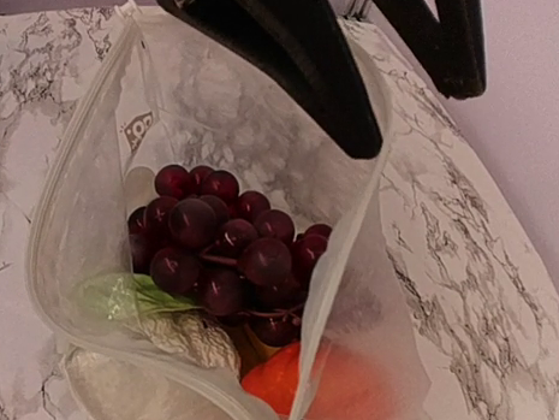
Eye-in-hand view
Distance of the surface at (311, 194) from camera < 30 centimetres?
no
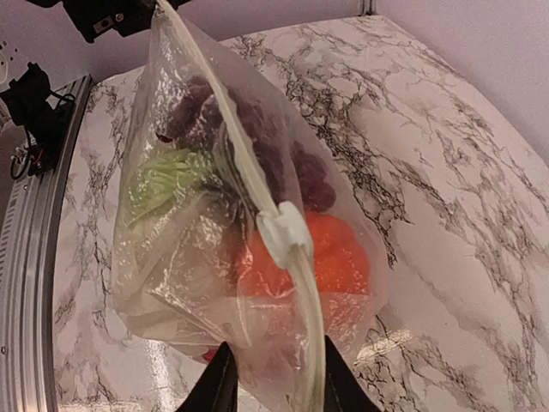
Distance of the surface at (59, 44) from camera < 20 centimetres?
no
